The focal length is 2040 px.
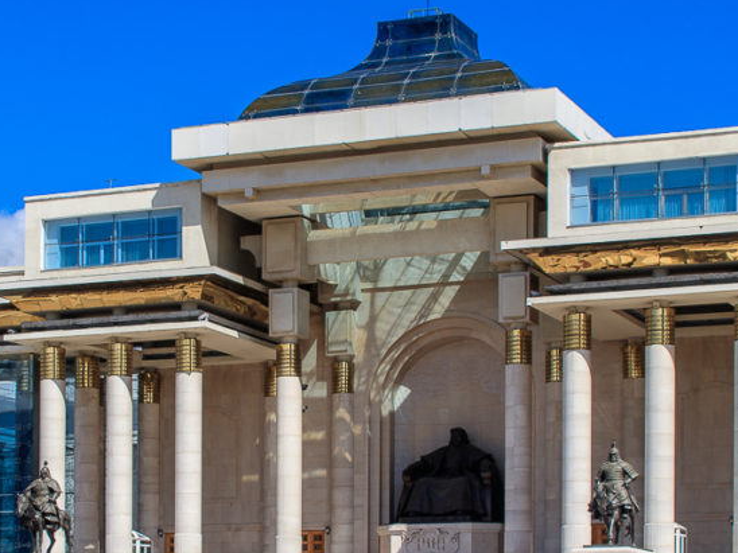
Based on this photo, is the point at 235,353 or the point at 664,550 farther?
the point at 235,353

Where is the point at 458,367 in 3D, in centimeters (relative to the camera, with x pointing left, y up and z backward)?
(-280, -287, -6409)

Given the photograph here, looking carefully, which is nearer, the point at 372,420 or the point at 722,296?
the point at 722,296

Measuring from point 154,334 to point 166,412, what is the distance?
7.16 metres

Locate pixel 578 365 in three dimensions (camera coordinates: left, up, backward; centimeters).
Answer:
(-556, -237, -5461)

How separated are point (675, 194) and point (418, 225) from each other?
10329 mm

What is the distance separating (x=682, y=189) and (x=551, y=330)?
6.29 meters

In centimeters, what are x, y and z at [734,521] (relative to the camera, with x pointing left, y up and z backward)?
(-932, -625, -5245)

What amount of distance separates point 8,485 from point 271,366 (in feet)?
30.4

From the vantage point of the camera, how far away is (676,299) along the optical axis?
176 ft

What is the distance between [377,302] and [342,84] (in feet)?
26.4

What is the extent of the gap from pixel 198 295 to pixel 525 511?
11.1 metres

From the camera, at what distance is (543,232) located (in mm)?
58207

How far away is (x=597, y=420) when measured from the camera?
59.9 metres

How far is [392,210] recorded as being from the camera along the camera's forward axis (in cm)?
6268

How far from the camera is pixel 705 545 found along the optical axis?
5856 cm

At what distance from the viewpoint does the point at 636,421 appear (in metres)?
58.8

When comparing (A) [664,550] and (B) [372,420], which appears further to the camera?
(B) [372,420]

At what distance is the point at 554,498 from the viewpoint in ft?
192

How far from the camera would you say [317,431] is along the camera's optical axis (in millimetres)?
63454

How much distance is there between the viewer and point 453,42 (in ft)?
207
